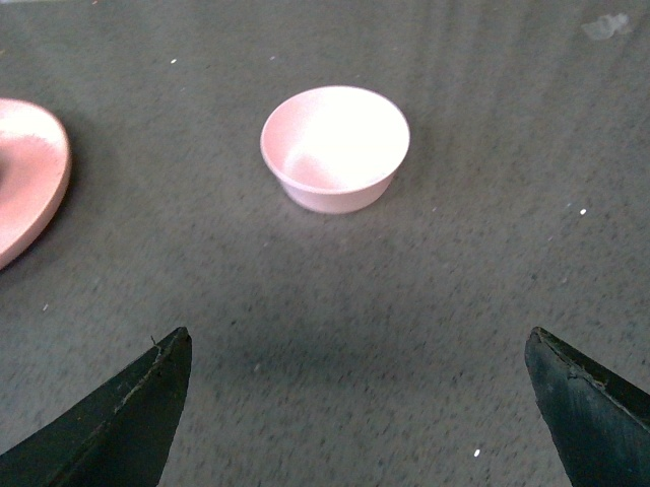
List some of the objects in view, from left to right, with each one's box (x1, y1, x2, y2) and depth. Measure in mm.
1. pink plate: [0, 98, 70, 269], 387 mm
2. pink bowl: [260, 86, 409, 213], 380 mm

